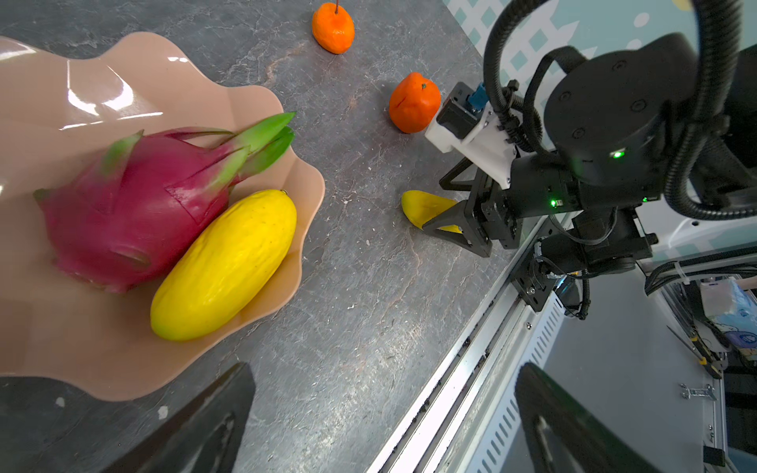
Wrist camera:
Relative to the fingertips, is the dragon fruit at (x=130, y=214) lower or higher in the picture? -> higher
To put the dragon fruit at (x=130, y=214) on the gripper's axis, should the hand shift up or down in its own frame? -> up
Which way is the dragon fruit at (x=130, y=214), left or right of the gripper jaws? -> left
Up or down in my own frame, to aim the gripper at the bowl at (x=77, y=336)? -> down
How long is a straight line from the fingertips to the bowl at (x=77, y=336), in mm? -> 207
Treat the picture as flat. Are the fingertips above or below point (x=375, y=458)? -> above
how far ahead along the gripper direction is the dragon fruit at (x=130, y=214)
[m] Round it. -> 0.09
